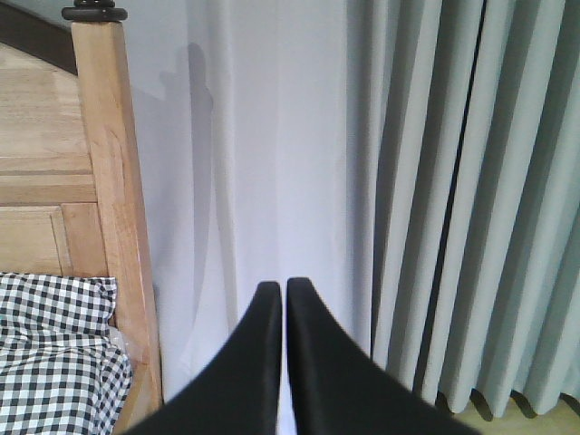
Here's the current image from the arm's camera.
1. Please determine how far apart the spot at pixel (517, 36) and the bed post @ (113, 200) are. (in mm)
Approximately 866mm
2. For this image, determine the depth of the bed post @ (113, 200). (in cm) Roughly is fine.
Approximately 77cm
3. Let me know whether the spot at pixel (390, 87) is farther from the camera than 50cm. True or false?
True
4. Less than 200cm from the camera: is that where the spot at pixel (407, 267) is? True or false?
True
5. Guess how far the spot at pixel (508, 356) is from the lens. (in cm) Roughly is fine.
Approximately 118cm
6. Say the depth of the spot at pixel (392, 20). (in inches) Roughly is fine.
Approximately 35in
